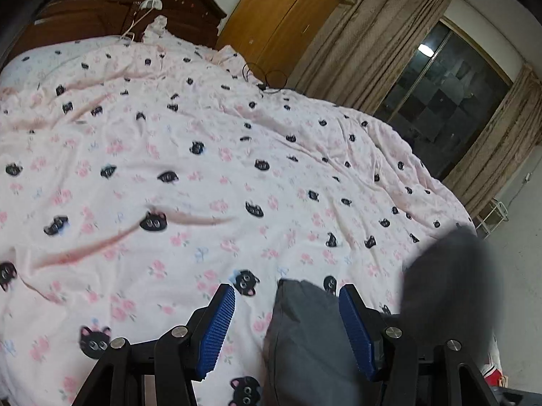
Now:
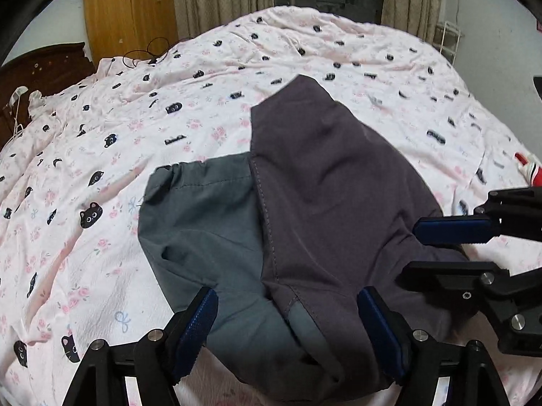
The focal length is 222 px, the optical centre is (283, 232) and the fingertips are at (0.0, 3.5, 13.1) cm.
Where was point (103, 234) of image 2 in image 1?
[161, 254]
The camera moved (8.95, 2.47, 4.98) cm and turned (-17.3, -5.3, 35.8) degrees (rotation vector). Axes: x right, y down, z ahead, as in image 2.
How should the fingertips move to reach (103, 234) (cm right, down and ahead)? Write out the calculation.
Match in image 1: (161, 254)
Lens distortion: too large to triangulate
Depth by eye: about 16.1 cm
Right of the camera: about -17.3 cm
Down from the camera: about 0.1 cm
Offset = (right, down, depth) - fingertips = (-17.3, 0.1, 16.1) - (0.0, 3.5, 13.1) = (-17.3, -3.4, 3.0) cm
If I closed now, would that point be between the fingertips? no
